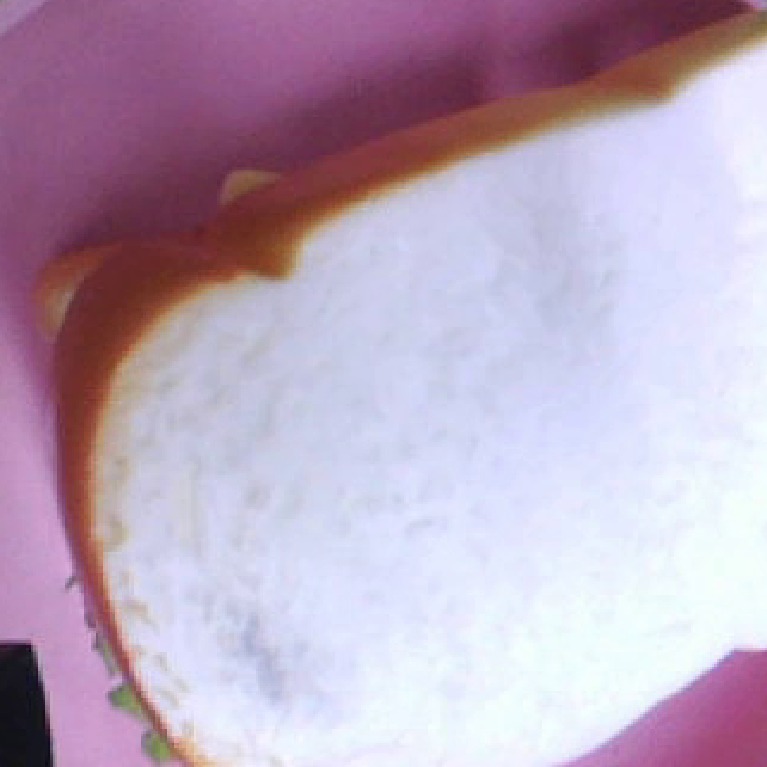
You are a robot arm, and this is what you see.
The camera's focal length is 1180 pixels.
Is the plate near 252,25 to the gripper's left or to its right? Going by the photo, left.
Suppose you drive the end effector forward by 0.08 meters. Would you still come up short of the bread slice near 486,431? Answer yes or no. No.
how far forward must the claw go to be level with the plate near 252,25 That'd be 9.0 centimeters.
